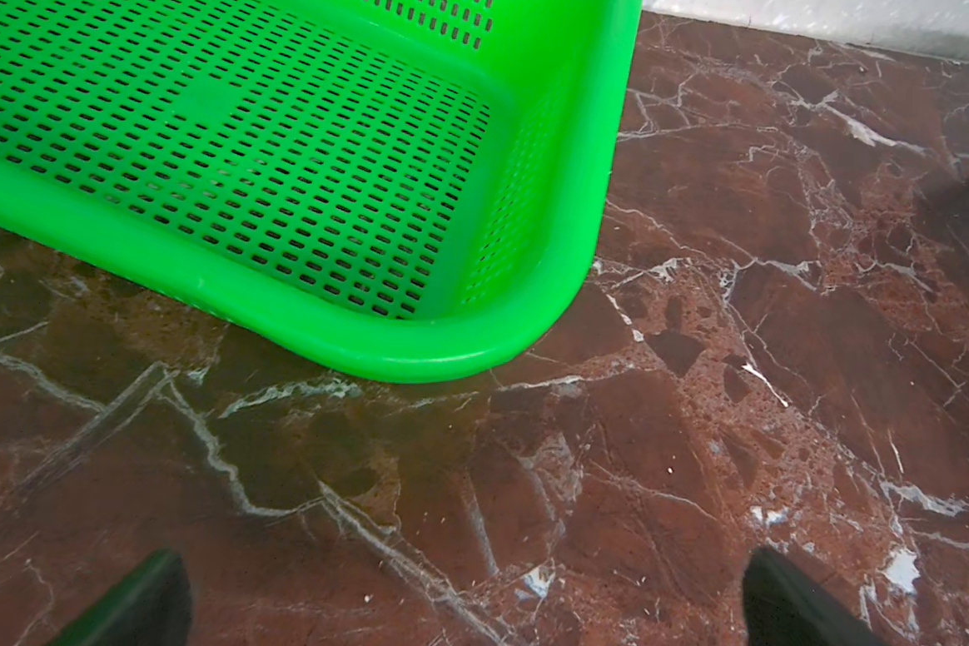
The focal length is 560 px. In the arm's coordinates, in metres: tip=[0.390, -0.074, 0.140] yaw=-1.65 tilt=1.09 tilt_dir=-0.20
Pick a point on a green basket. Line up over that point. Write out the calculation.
Green basket: pixel (183, 18)
Where the gripper would land: (379, 638)
Error right in the image ≈ -0.135 m
Error up in the image ≈ 0.275 m
Image right, in the arm's axes = (cos(yaw), sin(yaw)) = (cos(-1.65), sin(-1.65)) = (-0.079, -0.997)
Image up, in the arm's axes = (-sin(yaw), cos(yaw)) = (0.997, -0.079)
Move = error right * image right + error up * image up = -0.135 * (-0.079, -0.997) + 0.275 * (0.997, -0.079) = (0.285, 0.113) m
New position = tip + move = (0.390, -0.074) + (0.285, 0.113) = (0.675, 0.039) m
Length of the move = sqrt(0.285^2 + 0.113^2) = 0.307 m
Lined up to begin with (within 0.02 m)? 0.307 >= 0.02, so no
